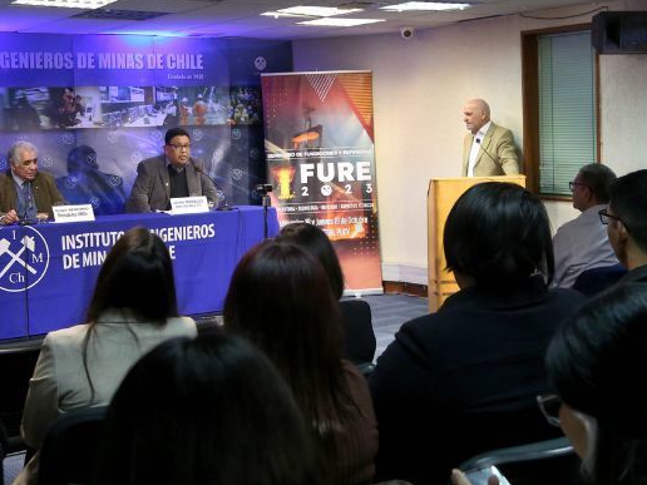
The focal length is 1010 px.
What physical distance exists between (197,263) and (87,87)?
7.23 ft

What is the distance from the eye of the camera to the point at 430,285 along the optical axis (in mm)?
8064

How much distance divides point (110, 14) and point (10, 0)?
44.0 inches

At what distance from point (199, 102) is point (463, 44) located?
2646mm

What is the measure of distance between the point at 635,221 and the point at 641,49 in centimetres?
524

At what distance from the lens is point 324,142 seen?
401 inches

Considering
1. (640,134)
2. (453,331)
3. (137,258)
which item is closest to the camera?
(453,331)

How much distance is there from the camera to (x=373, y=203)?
33.8ft

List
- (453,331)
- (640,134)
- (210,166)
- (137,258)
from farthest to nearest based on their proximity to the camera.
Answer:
(210,166), (640,134), (137,258), (453,331)

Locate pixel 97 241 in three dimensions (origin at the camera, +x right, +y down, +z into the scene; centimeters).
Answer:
(-180, -1, 804)

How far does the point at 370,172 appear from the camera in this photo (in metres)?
10.3

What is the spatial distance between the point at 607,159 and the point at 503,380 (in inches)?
275

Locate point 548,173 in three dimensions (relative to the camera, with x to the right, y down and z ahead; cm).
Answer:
(206, -63, 937)

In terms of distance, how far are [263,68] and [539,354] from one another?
28.6 feet

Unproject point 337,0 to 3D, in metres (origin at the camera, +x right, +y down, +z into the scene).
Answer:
(0.11, -1.87, 7.85)

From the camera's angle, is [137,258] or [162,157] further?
[162,157]

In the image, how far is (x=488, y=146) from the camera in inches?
370

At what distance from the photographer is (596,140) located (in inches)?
348

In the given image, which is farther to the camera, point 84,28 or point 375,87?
point 375,87

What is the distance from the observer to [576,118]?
29.6 ft

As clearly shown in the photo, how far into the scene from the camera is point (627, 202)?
3.22 meters

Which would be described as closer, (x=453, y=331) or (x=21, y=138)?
(x=453, y=331)

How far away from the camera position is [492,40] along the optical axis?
376 inches
